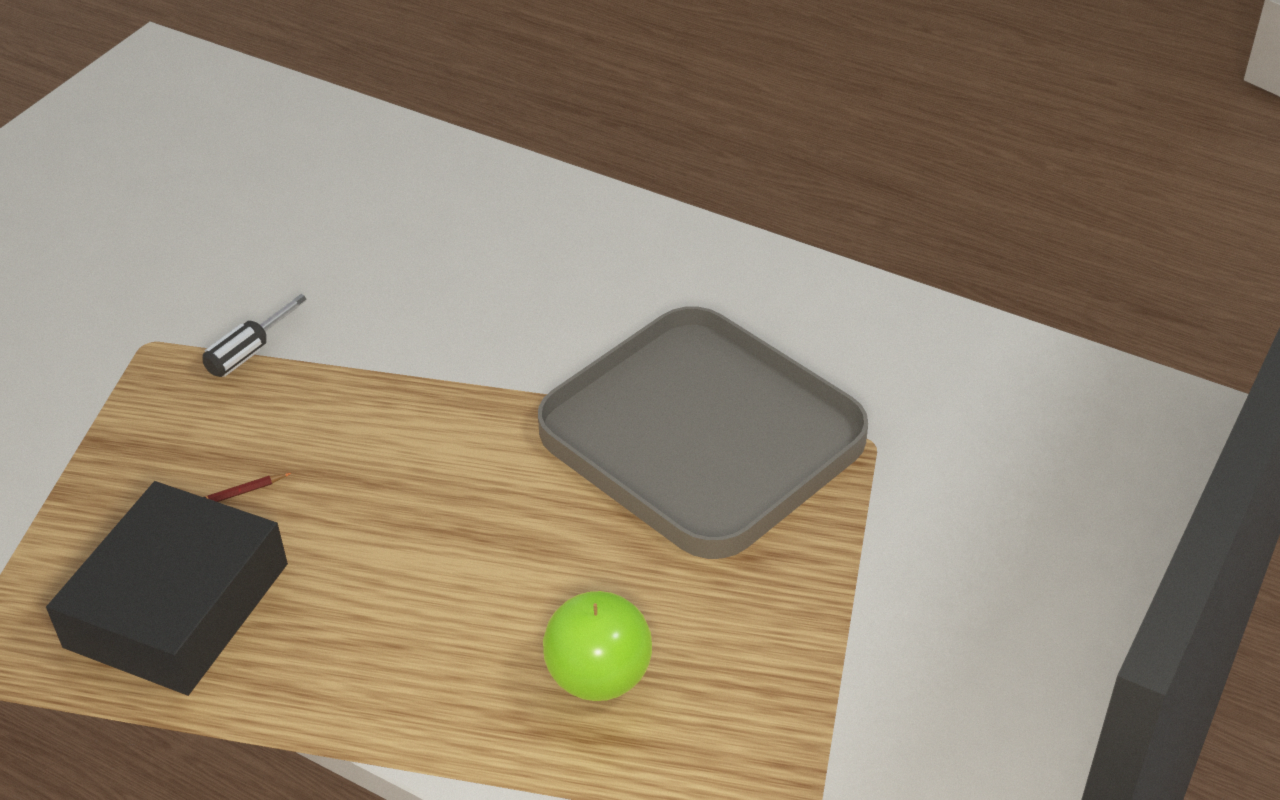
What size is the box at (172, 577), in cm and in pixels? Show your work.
Real span ≈ 14.0 cm
Edges: (107, 664), (227, 505)
Apparent span = √((227 - 107)² + (664 - 505)²) = 199 px
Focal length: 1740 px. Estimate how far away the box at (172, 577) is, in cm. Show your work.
Distance = focal length × real span / apparent span = 1740 × 14.0 / 199 = 122.4 cm
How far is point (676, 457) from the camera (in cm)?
135.6
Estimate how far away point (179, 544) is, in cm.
124.2
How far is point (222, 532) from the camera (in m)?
1.25
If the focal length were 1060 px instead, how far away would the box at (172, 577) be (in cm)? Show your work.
Distance = focal length × real span / apparent span = 1060 × 14.0 / 199 = 74.6 cm
